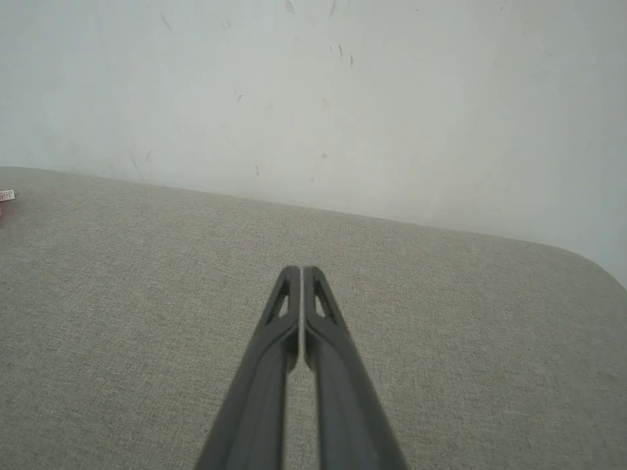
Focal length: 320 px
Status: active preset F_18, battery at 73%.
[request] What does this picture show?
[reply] It shows a dark two-fingered gripper pointing out over a plain grey fabric-like surface, with a pale wall behind it.
[request] Tell me the distance from the camera to the spot at (362, 224). (in mm) A rough figure will do. Write numbers in words.
[reply] Four hundred forty-seven millimetres.
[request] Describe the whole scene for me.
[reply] A dark gripper with its two fingers close together reaches in from the bottom over a grey, textured surface. Behind the surface is a pale wall with several scuffs and marks. The surface is mostly bare, with just a bit of something white and red at the left edge.
[request] Figure out the depth difference between the spot at (356, 15) and the closer spot at (151, 284)
(in mm) A rough figure will do. Write numbers in words.
[reply] One hundred forty-six millimetres.
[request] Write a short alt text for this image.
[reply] A robot gripper above a nearly empty grey surface beside a scuffed pale wall.
[request] is the spot at (439, 57) nearer to camera compared to the spot at (14, 295)
[reply] No.
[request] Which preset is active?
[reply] F_18
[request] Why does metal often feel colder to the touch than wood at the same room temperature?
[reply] Metal conducts heat away from your skin faster than wood does.
